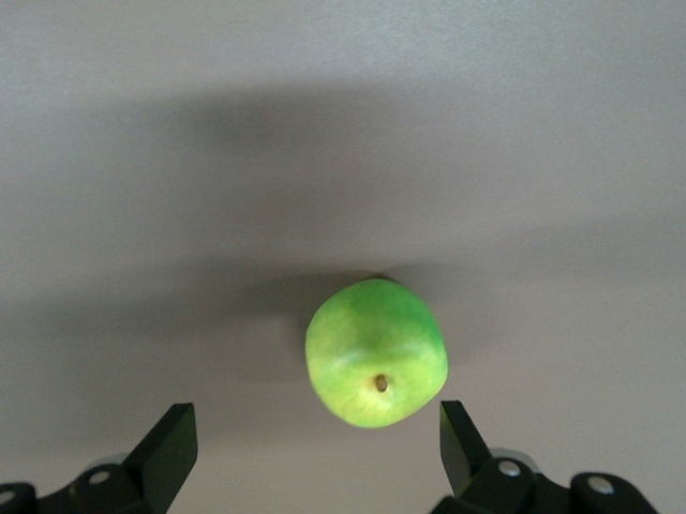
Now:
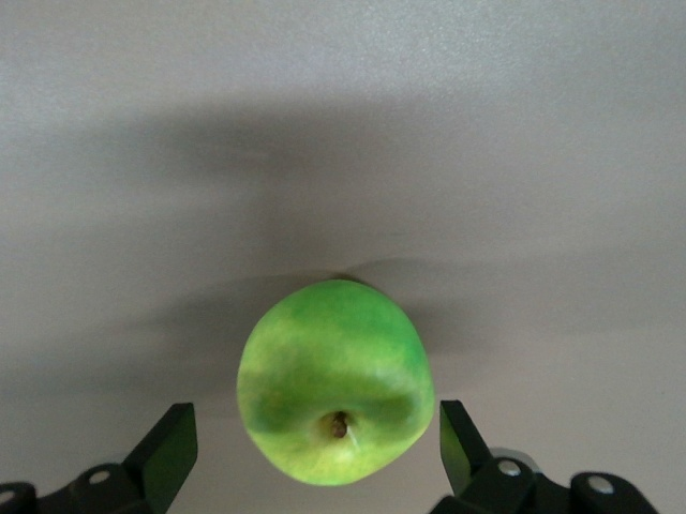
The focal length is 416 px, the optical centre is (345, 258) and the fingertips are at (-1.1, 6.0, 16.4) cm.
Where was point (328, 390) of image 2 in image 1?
[377, 358]
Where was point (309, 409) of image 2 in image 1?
[362, 371]
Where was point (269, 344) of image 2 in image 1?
[334, 325]
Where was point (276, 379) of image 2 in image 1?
[340, 349]
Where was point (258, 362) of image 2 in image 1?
[326, 337]
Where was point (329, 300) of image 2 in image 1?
[376, 295]
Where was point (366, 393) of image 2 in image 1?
[403, 361]
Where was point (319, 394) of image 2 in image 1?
[371, 361]
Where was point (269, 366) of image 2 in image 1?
[335, 340]
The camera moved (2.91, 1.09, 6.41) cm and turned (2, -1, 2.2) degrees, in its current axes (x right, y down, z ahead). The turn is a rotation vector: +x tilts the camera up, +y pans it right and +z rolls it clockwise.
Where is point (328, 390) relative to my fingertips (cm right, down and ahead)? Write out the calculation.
In image 1: (377, 358)
Lens distortion: small
With the camera's turn undone = (377, 358) rotated by (-2, 1, -2.2) degrees = (389, 372)
Disparity in x = 389 − 328 = 61 px
Pixels from centre = 389 − 345 = 44 px
Depth = (focal length × move right − pixels from centre × move ahead) / disparity = (416 × 2.91 − 44 × 6.41) / 61 = (1210.56 − 282.04) / 61 = 928.52 / 61 = 15.2 cm
Right of the camera = (x − centre x) × depth / focal length = (328 − 345) × 15.2 / 416 = -0.6 cm
Down from the camera = (y − centre y) × depth / focal length = (390 − 258) × 15.2 / 416 = 4.8 cm
Offset = (right, down, depth) − fingertips = (-0.6, 4.8, 15.2) − (-1.1, 6.0, 16.4) = (0.5, -1.2, -1.2) cm
Between the fingers? maybe
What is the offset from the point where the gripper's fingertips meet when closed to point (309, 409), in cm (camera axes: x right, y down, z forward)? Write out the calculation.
In image 1: (362, 371)
Lens distortion: small
With the camera's turn undone = (362, 371) rotated by (-2, 1, -2.2) degrees = (374, 386)
Disparity in x = 374 − 309 = 65 px
Pixels from centre = 374 − 345 = 29 px
Depth = (focal length × move right − pixels from centre × move ahead) / disparity = (416 × 2.91 − 29 × 6.41) / 65 = (1210.56 − 185.89) / 65 = 1024.67 / 65 = 15.8 cm
Right of the camera = (x − centre x) × depth / focal length = (309 − 345) × 15.8 / 416 = -1.4 cm
Down from the camera = (y − centre y) × depth / focal length = (409 − 258) × 15.8 / 416 = 5.7 cm
Offset = (right, down, depth) − fingertips = (-1.4, 5.7, 15.8) − (-1.1, 6.0, 16.4) = (-0.3, -0.3, -0.6) cm
Between the fingers? yes
